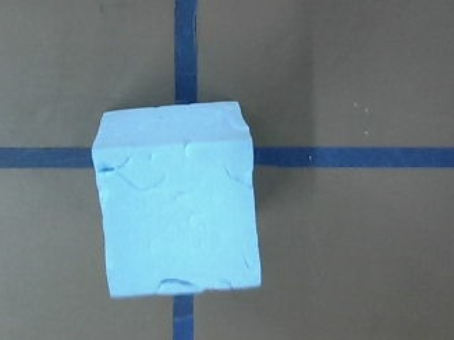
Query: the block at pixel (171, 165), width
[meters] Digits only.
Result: 0.057
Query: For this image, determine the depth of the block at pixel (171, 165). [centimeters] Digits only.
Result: 23.7
